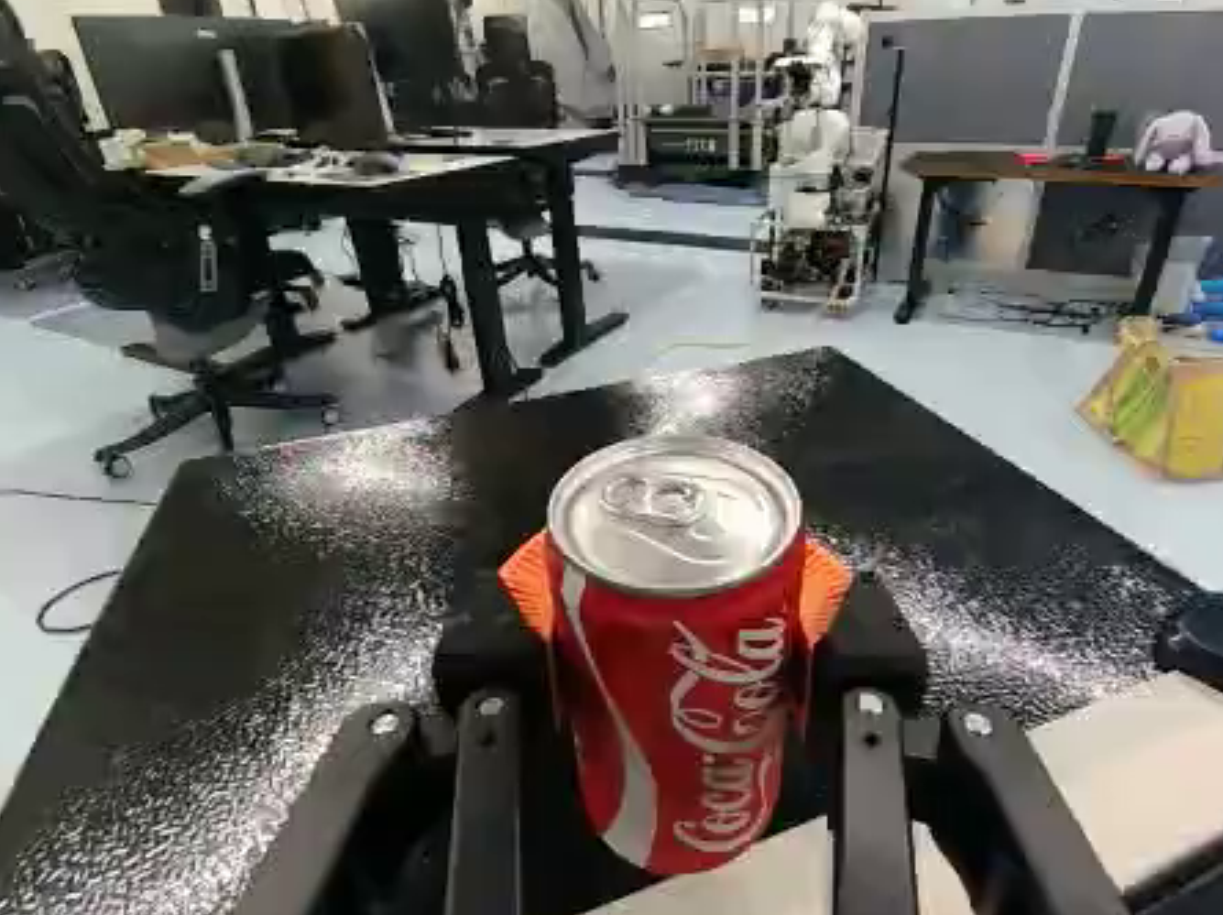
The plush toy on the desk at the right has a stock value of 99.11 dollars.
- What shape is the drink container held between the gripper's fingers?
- It is a cylinder.
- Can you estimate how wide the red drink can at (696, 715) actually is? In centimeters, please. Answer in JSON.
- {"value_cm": 4.8}
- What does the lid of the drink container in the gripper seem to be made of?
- Shiny metal
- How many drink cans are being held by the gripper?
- The gripper is holding one drink can.
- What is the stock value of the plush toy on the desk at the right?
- The plush toy's stock value is 99.11 dollars.
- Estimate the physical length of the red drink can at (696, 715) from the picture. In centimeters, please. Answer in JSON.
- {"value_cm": 11.0}
